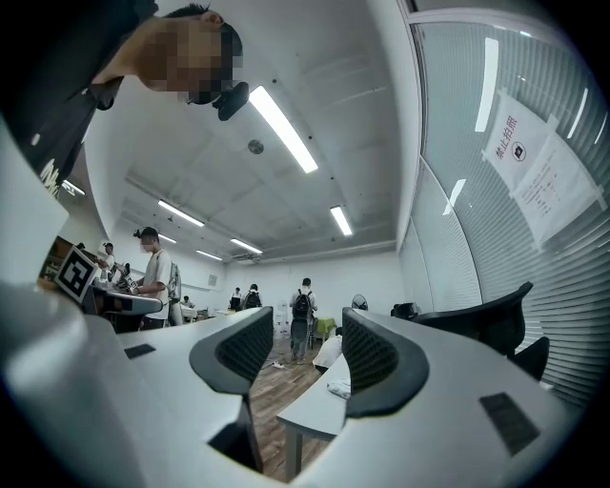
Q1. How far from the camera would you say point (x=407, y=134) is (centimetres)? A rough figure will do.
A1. 112 cm

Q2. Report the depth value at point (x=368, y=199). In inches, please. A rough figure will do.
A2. 137 in

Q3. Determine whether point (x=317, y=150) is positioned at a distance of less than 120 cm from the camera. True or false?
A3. False

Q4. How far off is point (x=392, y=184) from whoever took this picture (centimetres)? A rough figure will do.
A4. 261 cm

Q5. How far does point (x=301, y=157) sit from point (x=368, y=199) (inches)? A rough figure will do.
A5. 97 in

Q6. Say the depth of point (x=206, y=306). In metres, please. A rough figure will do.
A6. 6.39 m

